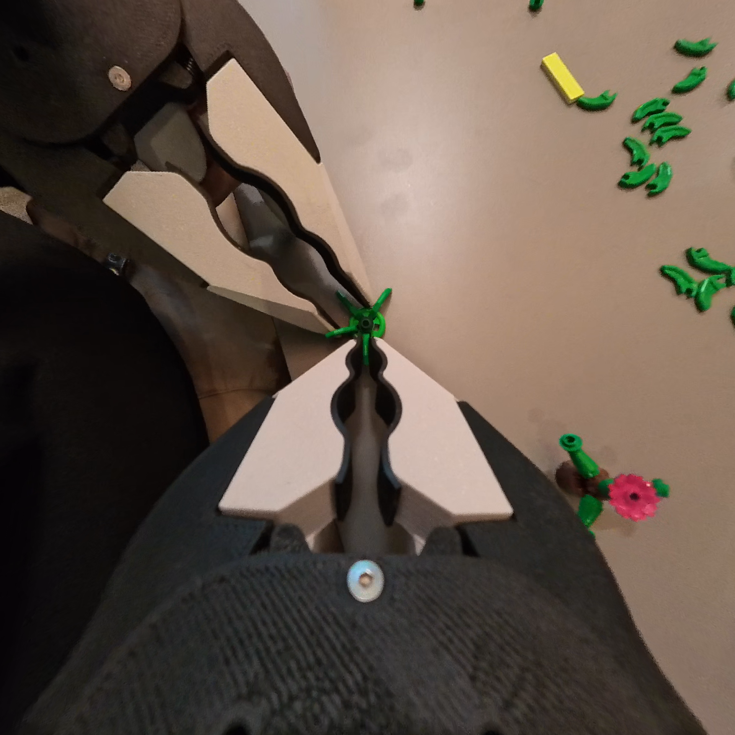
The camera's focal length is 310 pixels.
Q1. If I'm looking through this camera, how far away is the surface at 227,206?
1) 39.0 centimetres 2) 19.4 centimetres
A1. 2

Q2. please estimate depth for the yellow tile at pixel 560,79
1) 9.7 centimetres 2) 17.2 centimetres 3) 5.5 centimetres
A2. 2

Q3. As seen in the photo, which lies farther from the camera: the surface at 413,28 or the surface at 459,249?
1) the surface at 459,249 2) the surface at 413,28
A3. 2

